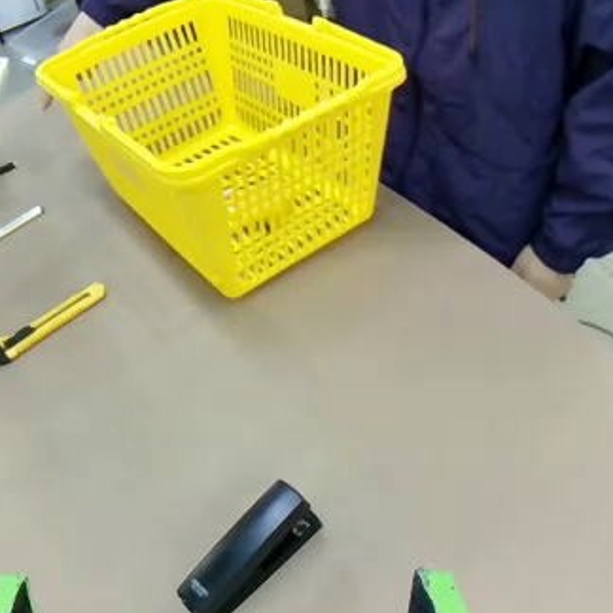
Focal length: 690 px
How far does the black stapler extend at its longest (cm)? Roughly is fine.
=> Around 11 cm long.
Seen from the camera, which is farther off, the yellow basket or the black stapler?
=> The yellow basket, I'd say.
